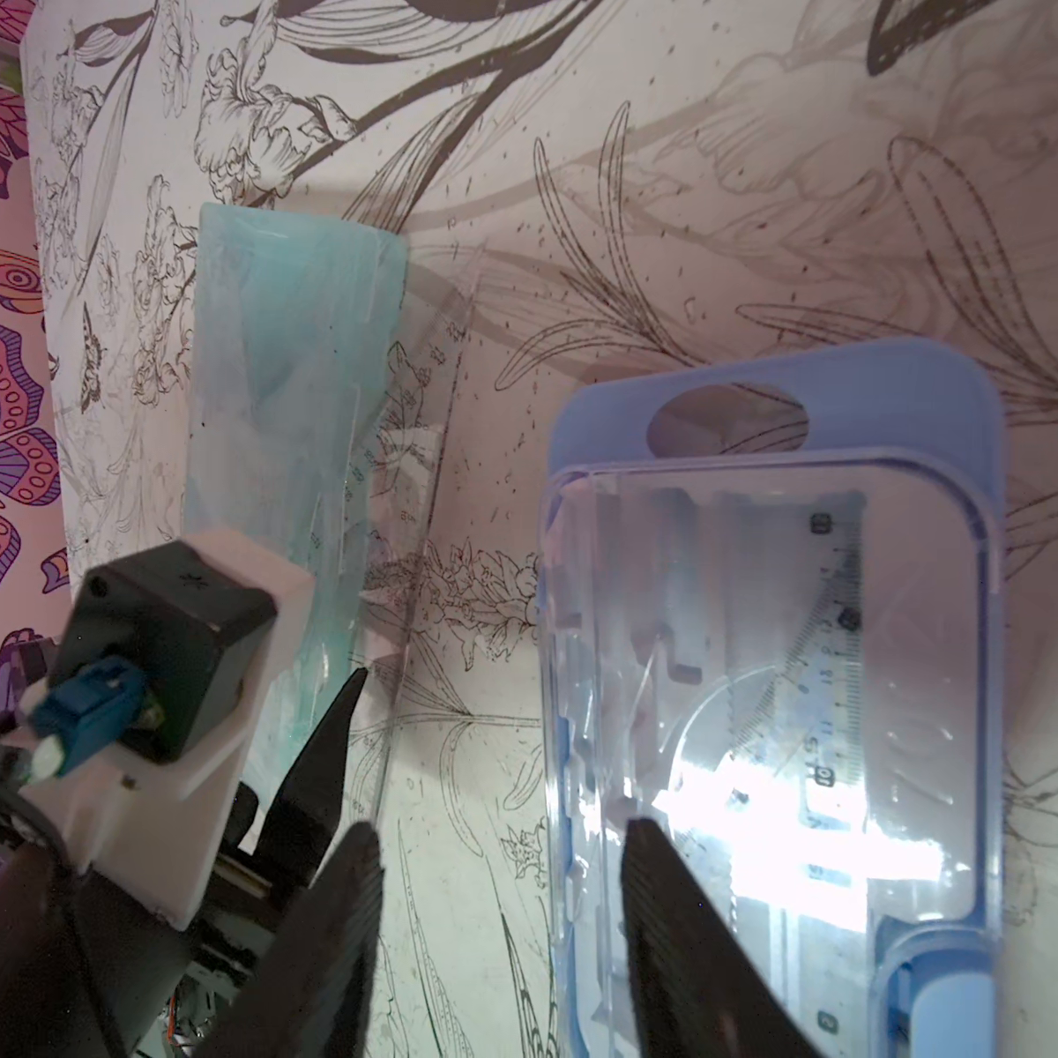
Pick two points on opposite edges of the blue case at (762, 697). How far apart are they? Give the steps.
Actual span ~ 10.6 cm
Edge pixels: (544, 697), (999, 699)
Span in the image = sqrt((999 - 544)**2 + (699 - 697)**2) = 455 px
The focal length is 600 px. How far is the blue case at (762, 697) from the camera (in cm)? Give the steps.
Distance from the camera = focal length * actual span / span in the image = 600 * 10.6 / 455 = 14.0 cm
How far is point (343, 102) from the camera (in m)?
0.248
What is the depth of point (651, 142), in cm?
16.1
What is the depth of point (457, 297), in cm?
21.4
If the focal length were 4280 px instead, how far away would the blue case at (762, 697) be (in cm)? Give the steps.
Distance from the camera = focal length * actual span / span in the image = 4280 * 10.6 / 455 = 99.7 cm
